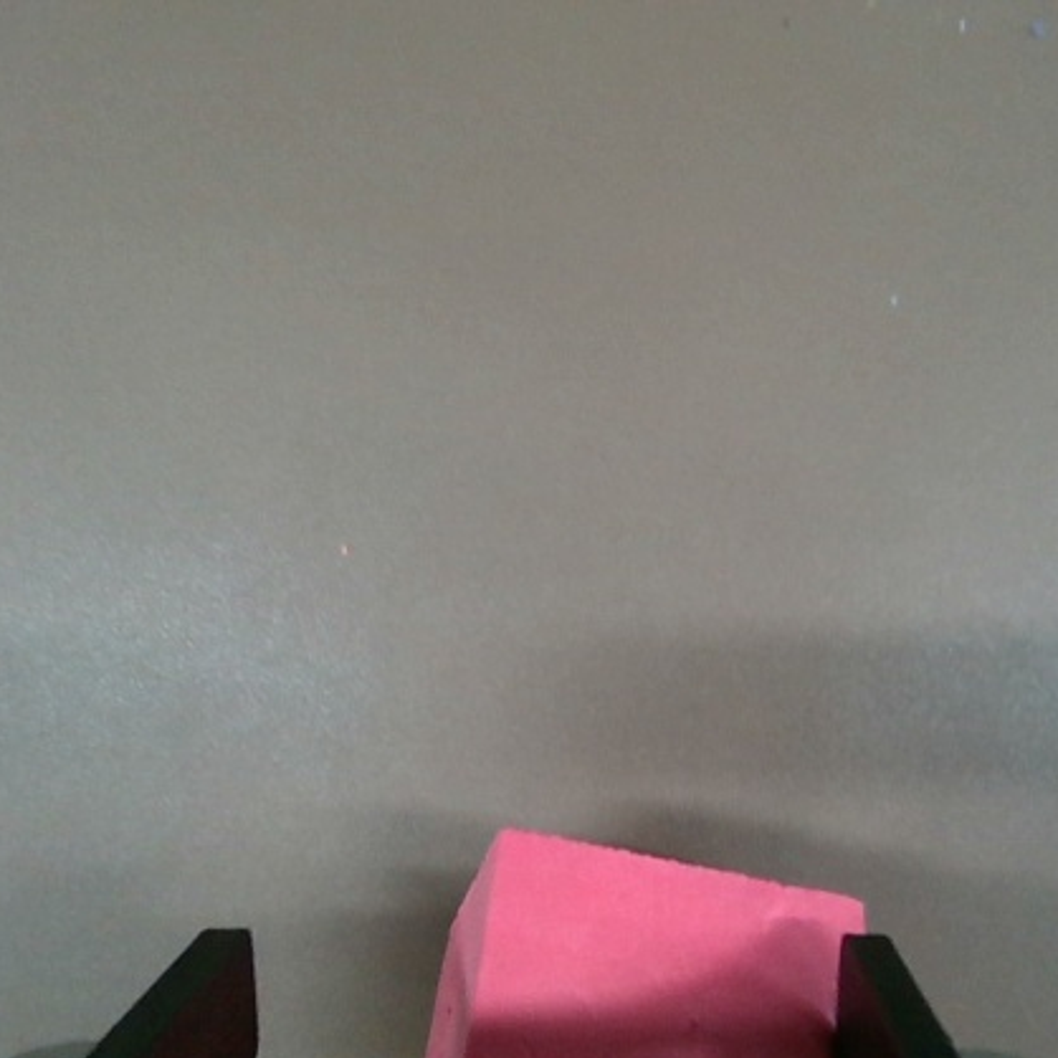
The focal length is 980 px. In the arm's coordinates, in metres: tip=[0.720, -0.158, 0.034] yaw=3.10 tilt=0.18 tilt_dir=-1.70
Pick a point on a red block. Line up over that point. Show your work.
Red block: pixel (634, 1039)
Where the gripper would land: (543, 989)
Error right in the picture ~ 0.014 m
Error up in the picture ~ -0.001 m
Picture right, in the arm's axes = (cos(yaw), sin(yaw)) = (cos(3.10), sin(3.10)) = (-0.999, 0.042)
Picture up, in the arm's axes = (-sin(yaw), cos(yaw)) = (-0.042, -0.999)
Move = error right * picture right + error up * picture up = 0.014 * (-0.999, 0.042) + (-0.001) * (-0.042, -0.999) = (-0.014, 0.002) m
Target = tip + move = (0.720, -0.158) + (-0.014, 0.002) = (0.706, -0.156) m
Distance to move = sqrt((-0.014)**2 + 0.002**2) = 0.014 m
Lined up to begin with (within 0.02 m)? 0.014 < 0.02, so yes
